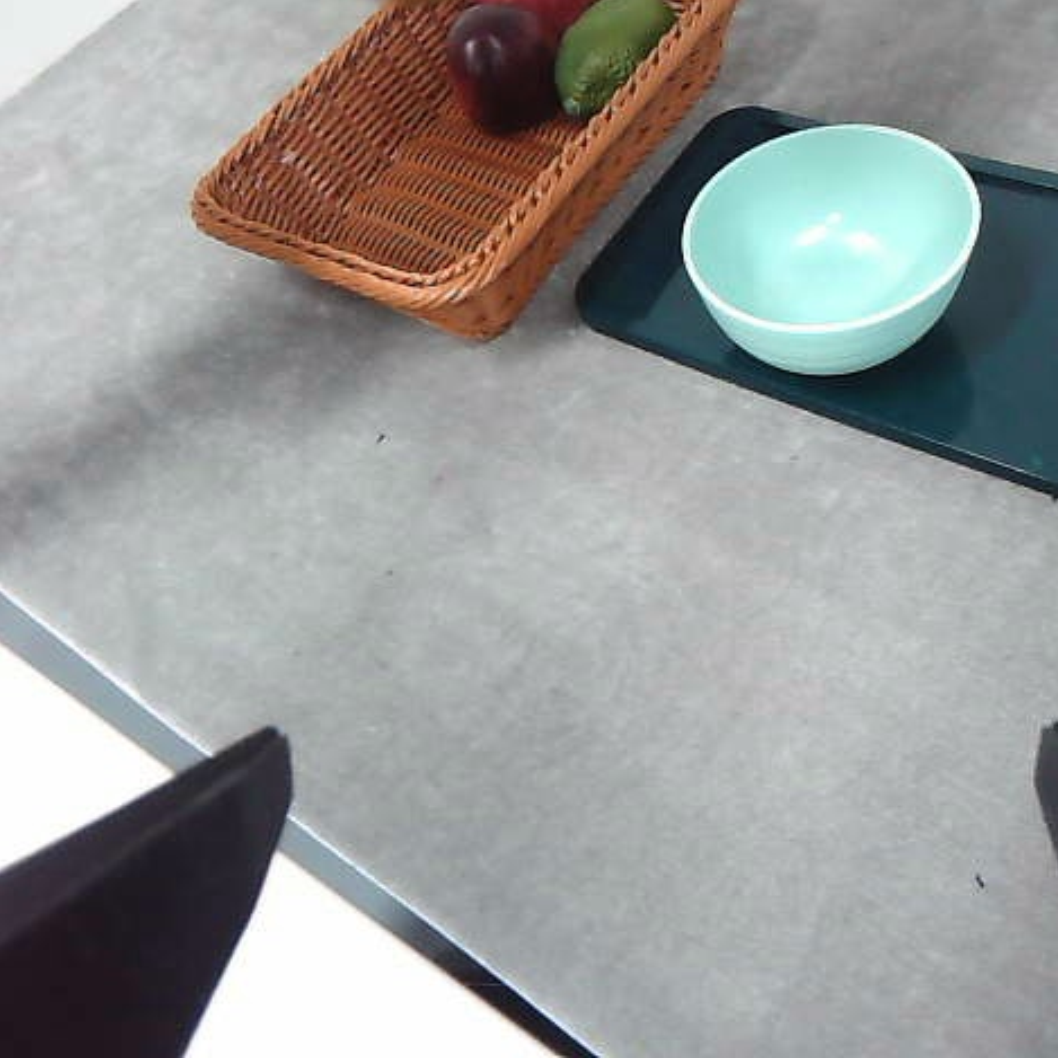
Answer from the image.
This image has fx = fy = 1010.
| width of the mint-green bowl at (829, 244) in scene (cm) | 11.8 |
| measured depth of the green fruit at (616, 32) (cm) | 51.6 |
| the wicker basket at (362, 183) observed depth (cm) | 56.8 |
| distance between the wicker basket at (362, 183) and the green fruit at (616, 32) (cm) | 16.4 |
